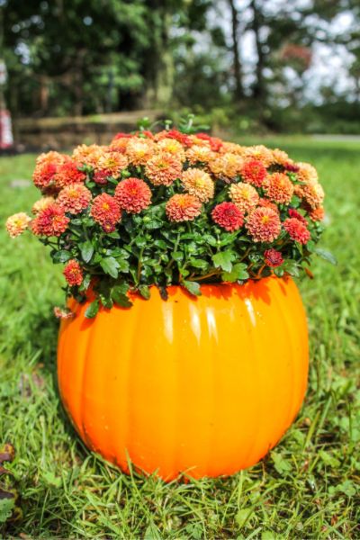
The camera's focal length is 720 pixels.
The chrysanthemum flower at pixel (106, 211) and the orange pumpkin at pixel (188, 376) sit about 18.3 centimetres from each other.
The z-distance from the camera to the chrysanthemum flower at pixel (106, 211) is 67.9 centimetres.
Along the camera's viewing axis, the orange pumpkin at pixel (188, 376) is 71.9 centimetres out.
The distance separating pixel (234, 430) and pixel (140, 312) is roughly 15.5 centimetres.
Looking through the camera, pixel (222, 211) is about 69.3 centimetres away.
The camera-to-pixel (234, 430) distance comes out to 74.0 centimetres.
